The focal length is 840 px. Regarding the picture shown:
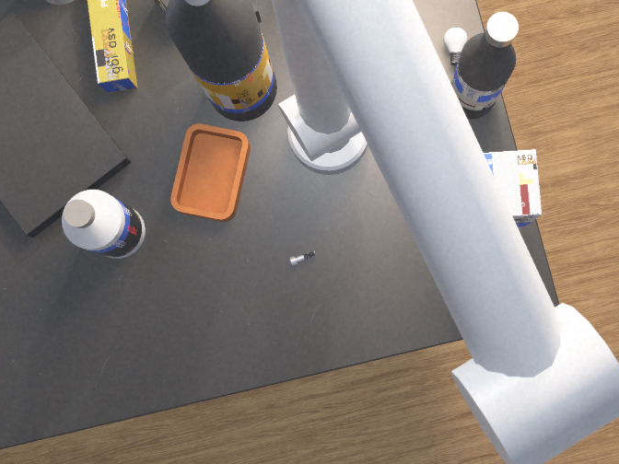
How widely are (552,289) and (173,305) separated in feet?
1.511

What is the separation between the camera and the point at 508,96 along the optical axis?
1.874 metres

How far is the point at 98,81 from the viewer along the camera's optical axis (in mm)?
1028

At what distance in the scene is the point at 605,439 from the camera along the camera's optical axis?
176.4 centimetres

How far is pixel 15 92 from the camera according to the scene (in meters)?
1.052

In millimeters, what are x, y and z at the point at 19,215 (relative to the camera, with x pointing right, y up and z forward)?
(-353, 20, 1031)

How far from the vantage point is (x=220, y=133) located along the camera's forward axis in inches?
40.62

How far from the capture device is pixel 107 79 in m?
1.027

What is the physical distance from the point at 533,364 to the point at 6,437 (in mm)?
754

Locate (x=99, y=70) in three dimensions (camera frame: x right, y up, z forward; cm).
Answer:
(-25.6, 19.7, 103.0)

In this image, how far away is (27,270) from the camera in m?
1.047

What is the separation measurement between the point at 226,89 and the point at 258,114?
0.409 feet

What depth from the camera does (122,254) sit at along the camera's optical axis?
3.341 feet

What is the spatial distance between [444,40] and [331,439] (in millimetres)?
1032

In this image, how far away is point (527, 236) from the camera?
39.98 inches

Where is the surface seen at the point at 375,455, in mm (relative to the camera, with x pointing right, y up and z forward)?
(141, -478, 1789)

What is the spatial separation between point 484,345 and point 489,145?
587mm

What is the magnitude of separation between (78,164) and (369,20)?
2.208 ft

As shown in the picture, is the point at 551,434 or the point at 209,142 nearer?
the point at 551,434
